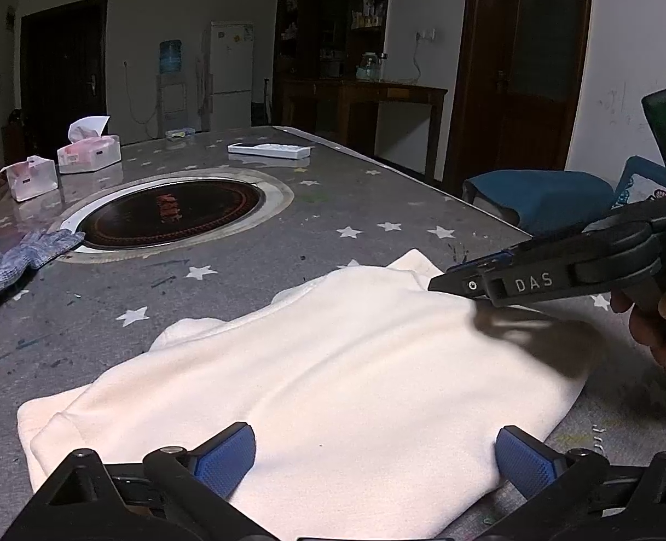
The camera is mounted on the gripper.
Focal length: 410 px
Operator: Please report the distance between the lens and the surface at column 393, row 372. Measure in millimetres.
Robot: About 181 millimetres.
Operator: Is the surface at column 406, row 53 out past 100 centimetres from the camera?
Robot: yes
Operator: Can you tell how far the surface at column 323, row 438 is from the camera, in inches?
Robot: Roughly 5.9 inches from the viewpoint.
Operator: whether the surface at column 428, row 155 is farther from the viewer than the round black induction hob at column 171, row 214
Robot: yes
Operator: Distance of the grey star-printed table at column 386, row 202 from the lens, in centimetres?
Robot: The camera is 47.4 centimetres from the grey star-printed table at column 386, row 202.
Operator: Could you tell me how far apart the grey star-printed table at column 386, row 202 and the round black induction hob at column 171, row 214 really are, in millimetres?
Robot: Just about 253 millimetres.
